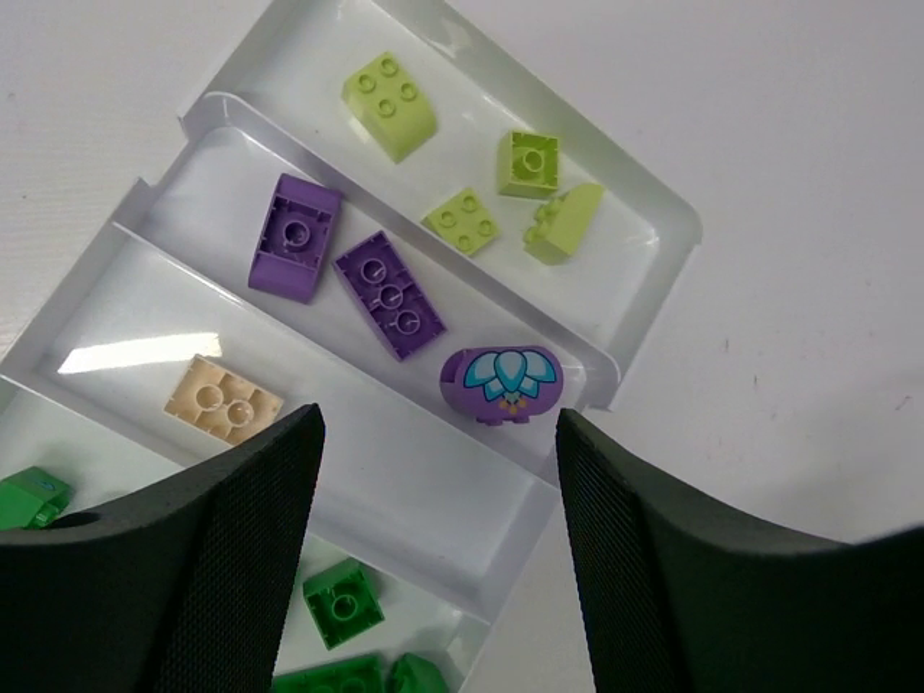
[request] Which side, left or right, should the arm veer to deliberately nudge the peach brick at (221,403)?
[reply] left
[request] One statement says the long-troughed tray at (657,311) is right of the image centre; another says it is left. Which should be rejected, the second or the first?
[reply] the second
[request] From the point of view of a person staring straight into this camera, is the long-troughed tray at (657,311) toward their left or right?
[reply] left
